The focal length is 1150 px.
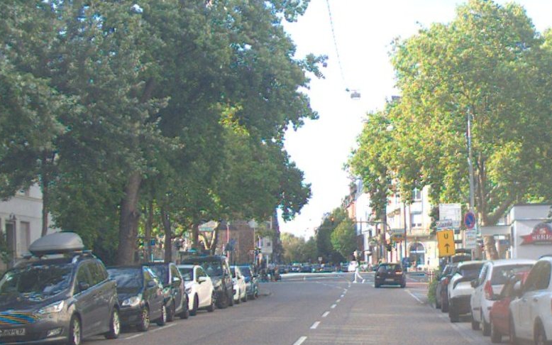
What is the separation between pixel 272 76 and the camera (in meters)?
45.9

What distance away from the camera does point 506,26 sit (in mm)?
78154

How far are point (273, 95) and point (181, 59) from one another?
3777 mm

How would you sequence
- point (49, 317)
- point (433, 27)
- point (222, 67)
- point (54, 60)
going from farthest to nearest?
point (433, 27) → point (222, 67) → point (54, 60) → point (49, 317)

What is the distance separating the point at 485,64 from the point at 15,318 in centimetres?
5910

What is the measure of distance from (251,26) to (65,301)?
28227mm

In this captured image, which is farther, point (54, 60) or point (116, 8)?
point (116, 8)

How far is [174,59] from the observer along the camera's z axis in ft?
149

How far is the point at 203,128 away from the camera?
152 feet

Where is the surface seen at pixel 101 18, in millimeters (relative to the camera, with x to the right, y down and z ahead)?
(-6116, -5143, 41860)

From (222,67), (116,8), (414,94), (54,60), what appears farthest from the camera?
(414,94)

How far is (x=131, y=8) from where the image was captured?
42.4m

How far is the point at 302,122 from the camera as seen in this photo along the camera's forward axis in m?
46.0

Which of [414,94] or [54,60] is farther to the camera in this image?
[414,94]

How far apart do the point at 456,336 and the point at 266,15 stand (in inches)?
1011

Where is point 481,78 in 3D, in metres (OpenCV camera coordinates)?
(13.13, -5.77, 73.06)

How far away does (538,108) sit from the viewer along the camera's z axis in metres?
73.8

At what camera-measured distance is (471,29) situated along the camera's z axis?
238 ft

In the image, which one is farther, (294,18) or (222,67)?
(294,18)

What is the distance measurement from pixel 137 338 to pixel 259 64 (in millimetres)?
23956

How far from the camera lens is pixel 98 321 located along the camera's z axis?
22.4m

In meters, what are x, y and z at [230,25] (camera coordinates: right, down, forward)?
(-1.73, -5.38, 45.13)

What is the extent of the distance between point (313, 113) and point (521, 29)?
116ft
